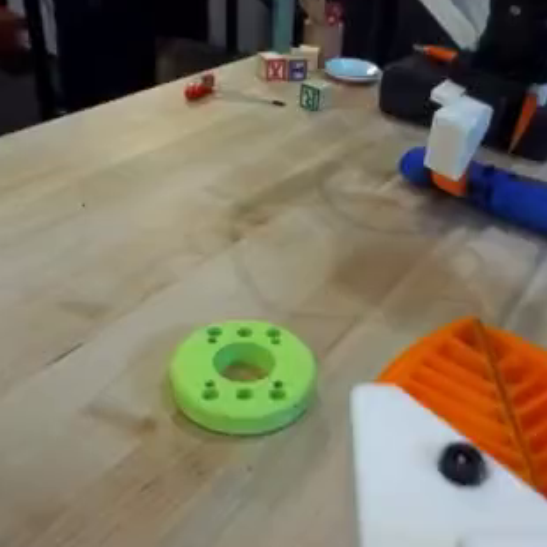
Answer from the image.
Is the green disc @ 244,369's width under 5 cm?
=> No.
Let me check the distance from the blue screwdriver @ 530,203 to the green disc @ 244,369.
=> 33.2 cm.
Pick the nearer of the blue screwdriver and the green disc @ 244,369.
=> The green disc.
